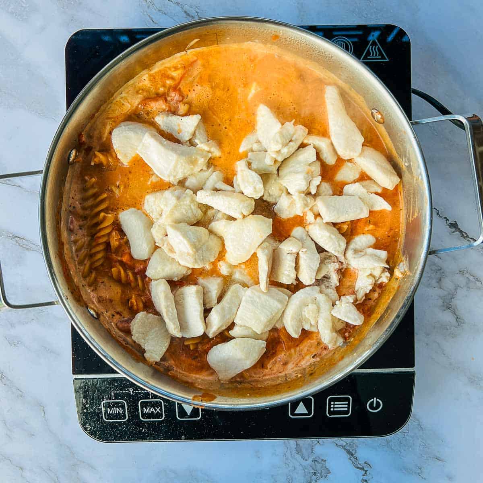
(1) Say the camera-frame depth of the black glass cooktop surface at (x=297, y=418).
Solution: 22.4 inches
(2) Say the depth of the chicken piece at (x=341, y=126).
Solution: 21.6 inches
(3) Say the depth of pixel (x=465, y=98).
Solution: 23.2 inches
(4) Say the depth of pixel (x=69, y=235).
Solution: 22.2 inches
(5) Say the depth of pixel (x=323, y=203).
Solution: 21.2 inches
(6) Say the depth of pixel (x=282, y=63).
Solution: 22.3 inches
